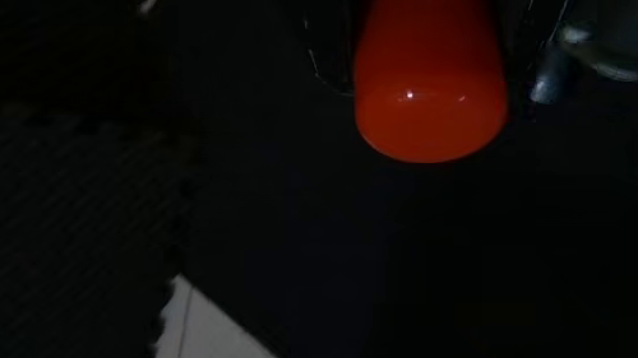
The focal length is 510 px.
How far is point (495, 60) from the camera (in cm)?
7.2
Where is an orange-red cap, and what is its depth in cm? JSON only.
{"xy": [430, 84], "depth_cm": 7.1}
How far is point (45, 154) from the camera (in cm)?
61.7
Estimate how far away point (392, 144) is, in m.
0.082
